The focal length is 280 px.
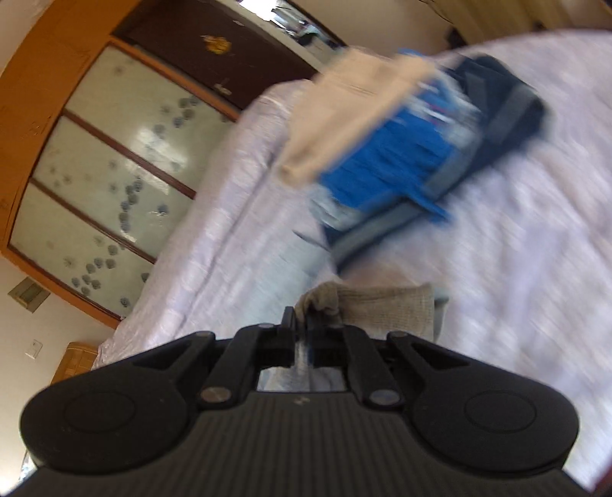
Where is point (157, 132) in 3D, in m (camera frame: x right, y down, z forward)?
(-1.093, -0.879, 1.883)

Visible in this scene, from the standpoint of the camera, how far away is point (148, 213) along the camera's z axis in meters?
2.051

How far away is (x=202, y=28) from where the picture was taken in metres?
1.873

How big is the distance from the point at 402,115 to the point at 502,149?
0.113 meters

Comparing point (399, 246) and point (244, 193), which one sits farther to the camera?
point (244, 193)

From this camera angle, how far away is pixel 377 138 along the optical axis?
259 millimetres

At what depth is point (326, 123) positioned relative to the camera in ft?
0.892

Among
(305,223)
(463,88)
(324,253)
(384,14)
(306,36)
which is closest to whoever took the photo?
(463,88)

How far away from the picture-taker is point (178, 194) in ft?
6.876

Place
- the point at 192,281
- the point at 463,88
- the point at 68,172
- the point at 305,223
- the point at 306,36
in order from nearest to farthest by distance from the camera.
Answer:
the point at 463,88 < the point at 305,223 < the point at 192,281 < the point at 68,172 < the point at 306,36

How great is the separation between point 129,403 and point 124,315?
2643 millimetres

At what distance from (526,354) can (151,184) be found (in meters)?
2.343

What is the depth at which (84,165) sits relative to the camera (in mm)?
1741

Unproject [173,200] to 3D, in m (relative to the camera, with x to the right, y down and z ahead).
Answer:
(-0.998, -0.364, 2.096)

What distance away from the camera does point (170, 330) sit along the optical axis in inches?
35.92

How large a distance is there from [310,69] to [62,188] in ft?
8.086

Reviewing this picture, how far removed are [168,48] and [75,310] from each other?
7.674 feet

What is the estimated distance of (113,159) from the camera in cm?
182.6

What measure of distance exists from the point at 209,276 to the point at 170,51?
6.716 ft

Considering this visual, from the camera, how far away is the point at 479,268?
0.705 ft

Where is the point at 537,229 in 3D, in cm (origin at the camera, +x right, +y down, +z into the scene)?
(19.9, -1.4, 17.8)

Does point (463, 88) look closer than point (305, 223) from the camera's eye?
Yes

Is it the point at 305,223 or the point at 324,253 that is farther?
the point at 305,223
